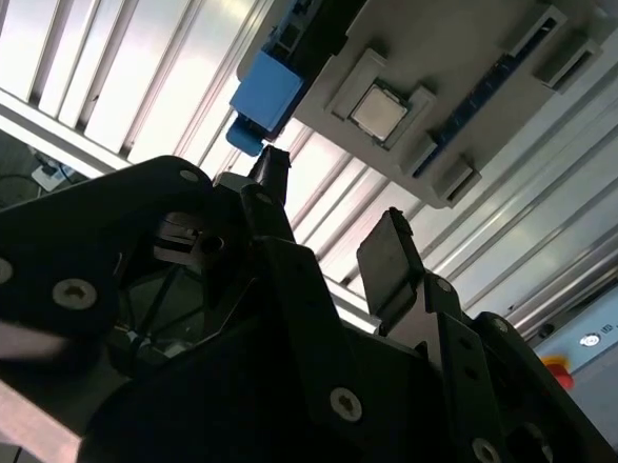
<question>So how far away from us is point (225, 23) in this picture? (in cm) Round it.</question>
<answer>30 centimetres</answer>
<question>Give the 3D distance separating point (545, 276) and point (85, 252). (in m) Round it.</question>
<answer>0.44 metres</answer>
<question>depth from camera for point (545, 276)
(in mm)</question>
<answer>410 millimetres</answer>
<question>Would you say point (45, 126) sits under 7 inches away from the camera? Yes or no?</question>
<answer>no</answer>
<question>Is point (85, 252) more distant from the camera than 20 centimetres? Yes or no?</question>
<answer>no</answer>
